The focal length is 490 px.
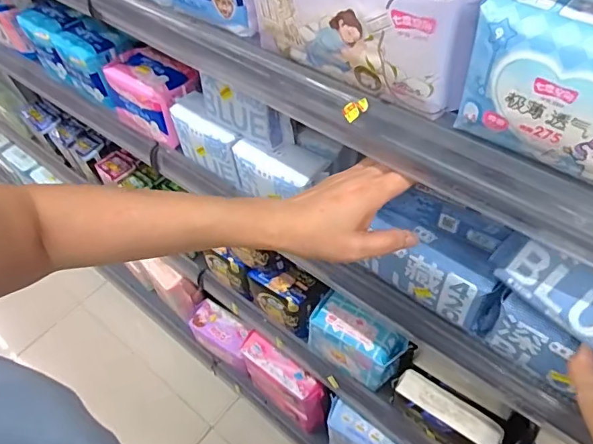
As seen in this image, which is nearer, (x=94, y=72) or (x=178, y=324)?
(x=94, y=72)

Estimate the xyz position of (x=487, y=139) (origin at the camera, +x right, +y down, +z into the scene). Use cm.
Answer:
(13.0, -5.6, 32.9)

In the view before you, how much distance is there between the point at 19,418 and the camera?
25.7 cm

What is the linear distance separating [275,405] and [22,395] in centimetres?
90.0

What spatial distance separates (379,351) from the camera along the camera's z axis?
72.2 cm

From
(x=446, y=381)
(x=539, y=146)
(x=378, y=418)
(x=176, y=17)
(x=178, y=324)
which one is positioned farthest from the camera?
(x=178, y=324)

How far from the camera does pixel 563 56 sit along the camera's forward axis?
10.20 inches

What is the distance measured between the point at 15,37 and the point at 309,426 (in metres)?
0.949

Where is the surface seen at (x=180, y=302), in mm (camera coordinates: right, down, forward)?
(-286, 200, 1213)

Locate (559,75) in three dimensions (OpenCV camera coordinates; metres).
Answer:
(0.144, -0.080, 0.264)

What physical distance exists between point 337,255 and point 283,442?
964 millimetres

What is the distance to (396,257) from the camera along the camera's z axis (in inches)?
19.27

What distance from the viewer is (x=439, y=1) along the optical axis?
0.284 metres

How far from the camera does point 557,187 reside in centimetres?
31.5

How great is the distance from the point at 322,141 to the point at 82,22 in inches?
17.72

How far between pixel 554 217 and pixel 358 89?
0.171m

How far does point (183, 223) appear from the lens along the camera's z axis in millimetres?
381

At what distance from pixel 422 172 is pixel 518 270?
114mm

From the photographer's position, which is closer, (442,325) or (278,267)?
(442,325)

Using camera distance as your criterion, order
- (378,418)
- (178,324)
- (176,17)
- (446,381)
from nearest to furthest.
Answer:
1. (176,17)
2. (446,381)
3. (378,418)
4. (178,324)

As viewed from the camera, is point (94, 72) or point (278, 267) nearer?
point (94, 72)

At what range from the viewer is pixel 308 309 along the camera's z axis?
80.2 cm

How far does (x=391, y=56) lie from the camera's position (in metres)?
0.332
